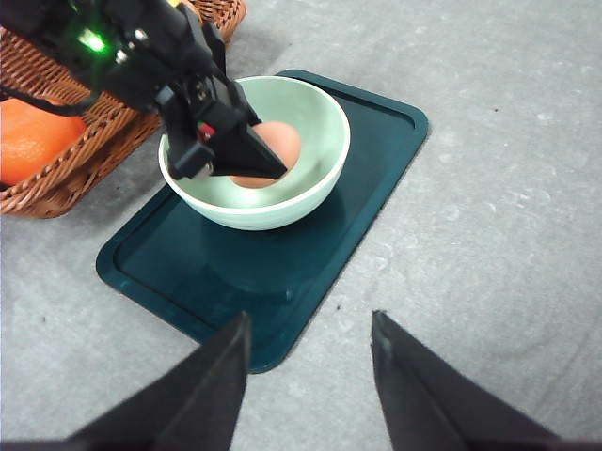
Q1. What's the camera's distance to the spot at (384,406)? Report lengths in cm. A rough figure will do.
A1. 11

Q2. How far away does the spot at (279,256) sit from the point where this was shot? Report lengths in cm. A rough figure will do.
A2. 31

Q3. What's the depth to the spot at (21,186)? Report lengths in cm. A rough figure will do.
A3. 28

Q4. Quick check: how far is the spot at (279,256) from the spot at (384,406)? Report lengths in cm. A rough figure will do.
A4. 21

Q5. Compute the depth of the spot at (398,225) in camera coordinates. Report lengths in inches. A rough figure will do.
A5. 13

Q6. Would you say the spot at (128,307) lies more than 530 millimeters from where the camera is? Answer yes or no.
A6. No

